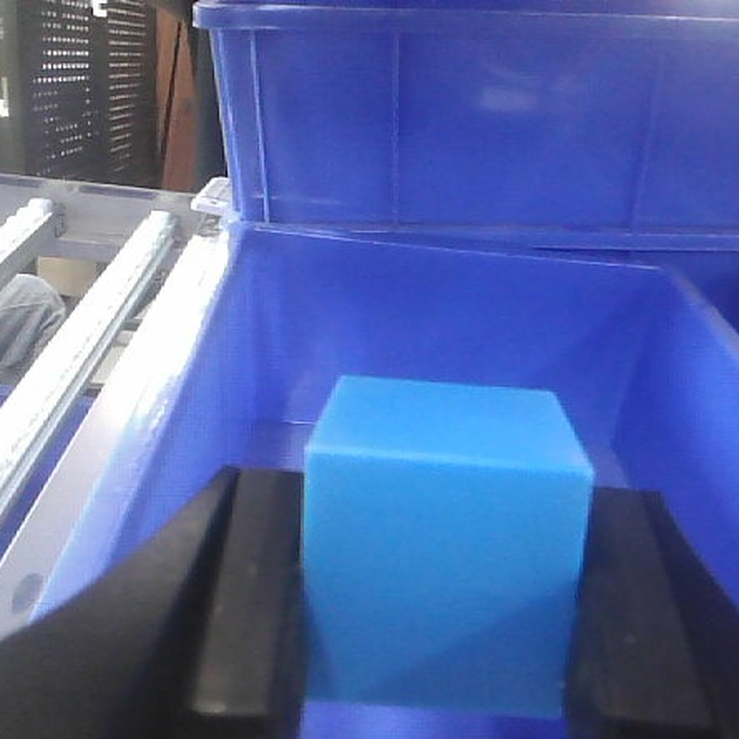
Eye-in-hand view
the blue block at x=449, y=490 est. width (centimetres): 3.4
less depth (the blue bin at x=537, y=115 vs the blue block at x=449, y=490): blue block
the blue bin at x=537, y=115 to the blue block at x=449, y=490 dist (centimetres): 53.4
